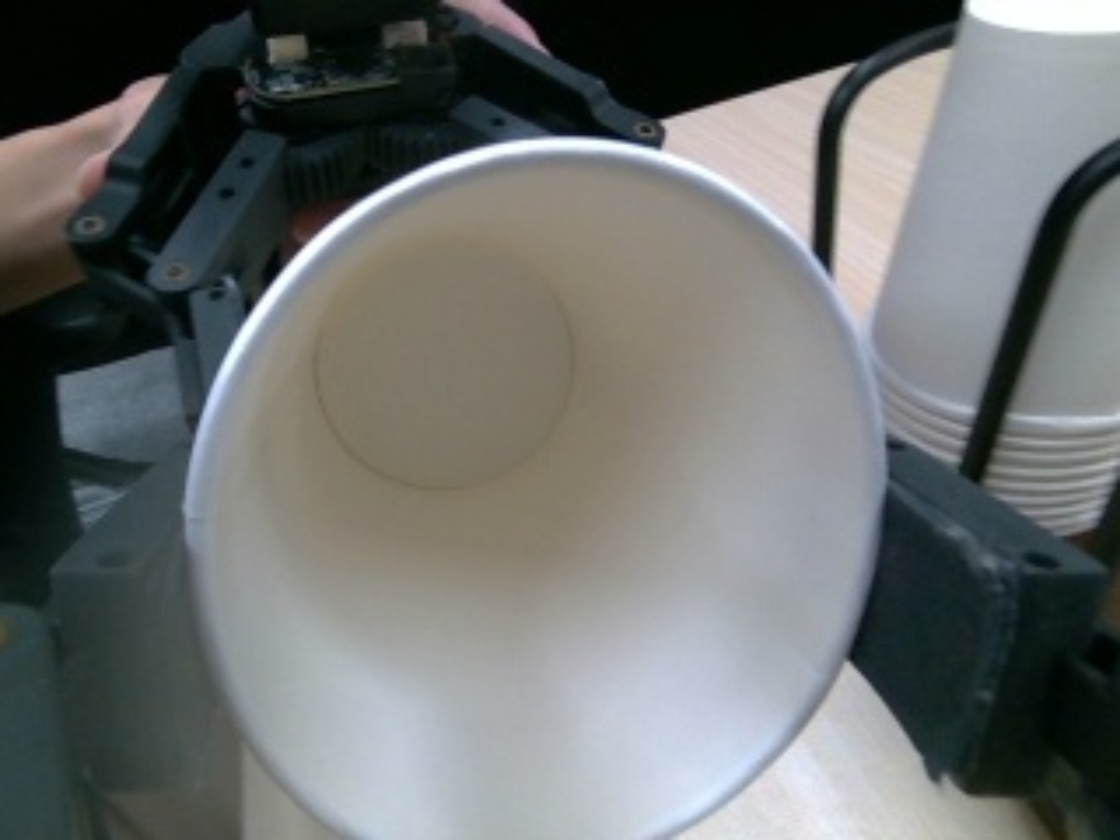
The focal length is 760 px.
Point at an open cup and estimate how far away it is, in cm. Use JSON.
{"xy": [530, 474], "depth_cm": 14.4}
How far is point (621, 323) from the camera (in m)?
0.112
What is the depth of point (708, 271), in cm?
8.3
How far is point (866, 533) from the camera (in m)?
0.080
